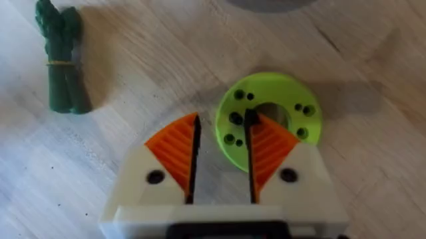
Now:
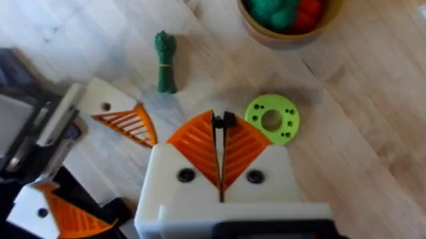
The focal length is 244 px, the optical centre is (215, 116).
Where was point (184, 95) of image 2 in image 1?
[106, 114]
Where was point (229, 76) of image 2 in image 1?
[182, 71]
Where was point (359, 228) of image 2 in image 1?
out of view
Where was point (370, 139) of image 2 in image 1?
out of view
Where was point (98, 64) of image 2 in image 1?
out of view
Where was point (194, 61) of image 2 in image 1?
[116, 51]
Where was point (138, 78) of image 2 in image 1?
[25, 92]
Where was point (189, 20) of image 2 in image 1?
out of view
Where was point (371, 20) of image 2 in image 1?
out of view
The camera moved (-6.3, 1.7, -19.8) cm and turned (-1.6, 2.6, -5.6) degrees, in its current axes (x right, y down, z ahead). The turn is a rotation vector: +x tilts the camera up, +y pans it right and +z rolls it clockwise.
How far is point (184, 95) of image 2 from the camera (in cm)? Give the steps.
In image 1: (106, 114)
Lens distortion: small
With the camera's turn undone = (106, 114) rotated by (1.6, -2.6, 5.6) degrees = (93, 96)
Shift in x = 93 - 184 = -91 px
Pixels from centre = 93 - 215 = -122 px
Depth = (focal length · move right - pixels from centre · move ahead) / shift = (244 · (-6.3) - (-122) · (-19.8)) / (-91) = (-1537.2 - 2415.6) / (-91) = -3952.8 / (-91) = 43.4 cm
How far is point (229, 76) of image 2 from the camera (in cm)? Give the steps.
In image 1: (182, 71)
Lens distortion: small
With the camera's turn undone = (182, 71) rotated by (1.6, -2.6, 5.6) degrees = (175, 60)
Shift in x = 175 - 229 = -54 px
Pixels from centre = 175 - 215 = -40 px
Depth = (focal length · move right - pixels from centre · move ahead) / shift = (244 · (-6.3) - (-40) · (-19.8)) / (-54) = (-1537.2 - 792) / (-54) = -2329.2 / (-54) = 43.1 cm
